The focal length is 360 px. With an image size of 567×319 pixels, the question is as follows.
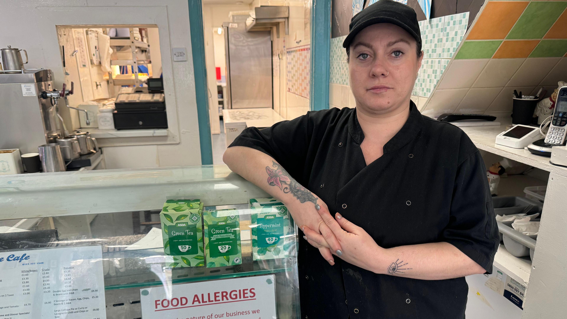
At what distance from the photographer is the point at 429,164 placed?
2.94 ft

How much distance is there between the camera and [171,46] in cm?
320

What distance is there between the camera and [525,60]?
176 centimetres

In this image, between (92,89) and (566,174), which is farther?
(92,89)

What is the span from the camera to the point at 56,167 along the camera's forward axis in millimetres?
2670

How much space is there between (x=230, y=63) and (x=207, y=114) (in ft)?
7.45

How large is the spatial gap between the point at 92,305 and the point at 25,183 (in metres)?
0.32

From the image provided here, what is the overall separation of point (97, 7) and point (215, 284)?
3112 mm

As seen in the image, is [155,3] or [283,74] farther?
[283,74]

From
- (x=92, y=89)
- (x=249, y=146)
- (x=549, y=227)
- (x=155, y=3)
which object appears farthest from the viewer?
(x=92, y=89)

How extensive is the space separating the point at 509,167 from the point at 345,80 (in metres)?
1.36

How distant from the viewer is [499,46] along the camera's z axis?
1655 millimetres

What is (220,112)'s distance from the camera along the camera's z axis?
10211mm

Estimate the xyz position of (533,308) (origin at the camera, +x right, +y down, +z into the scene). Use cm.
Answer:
(94, 56, 135)

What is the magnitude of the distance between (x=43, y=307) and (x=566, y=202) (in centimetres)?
151

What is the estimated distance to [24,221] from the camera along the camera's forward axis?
0.75m

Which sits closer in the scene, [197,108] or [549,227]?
[549,227]

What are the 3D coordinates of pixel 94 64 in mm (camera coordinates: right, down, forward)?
(-2218, -1119, 4203)

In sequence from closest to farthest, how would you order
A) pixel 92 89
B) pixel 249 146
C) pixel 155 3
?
pixel 249 146, pixel 155 3, pixel 92 89

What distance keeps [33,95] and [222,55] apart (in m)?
8.45

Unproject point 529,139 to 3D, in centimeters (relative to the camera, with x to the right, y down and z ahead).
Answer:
(101, -8, 148)

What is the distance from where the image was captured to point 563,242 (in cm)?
122

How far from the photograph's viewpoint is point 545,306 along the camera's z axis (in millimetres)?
1297
